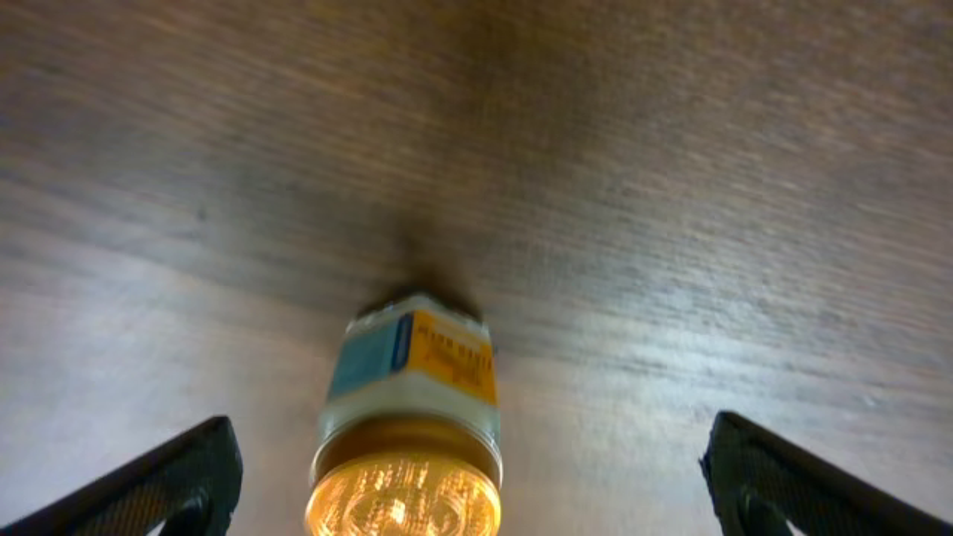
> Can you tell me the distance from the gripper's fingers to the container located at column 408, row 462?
0.5 in
